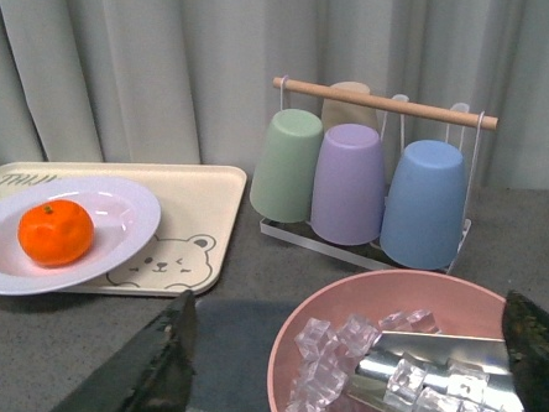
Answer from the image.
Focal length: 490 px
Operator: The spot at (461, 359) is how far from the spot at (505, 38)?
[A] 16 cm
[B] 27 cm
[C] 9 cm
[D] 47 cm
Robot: [D] 47 cm
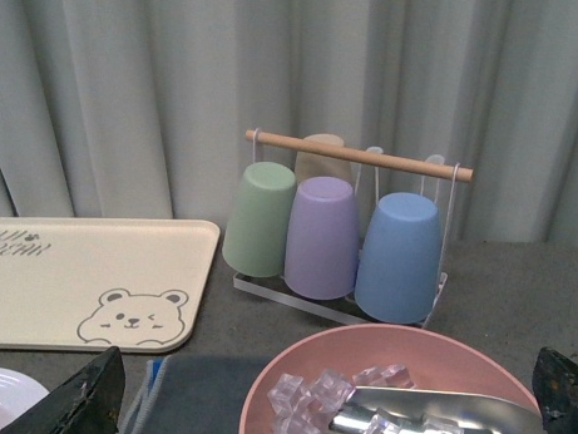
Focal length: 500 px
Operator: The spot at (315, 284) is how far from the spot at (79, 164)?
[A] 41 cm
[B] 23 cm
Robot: [A] 41 cm
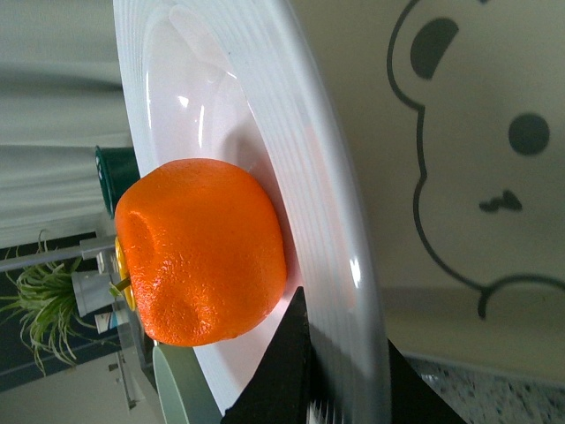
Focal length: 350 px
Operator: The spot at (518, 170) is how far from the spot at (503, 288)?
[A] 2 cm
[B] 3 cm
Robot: [B] 3 cm
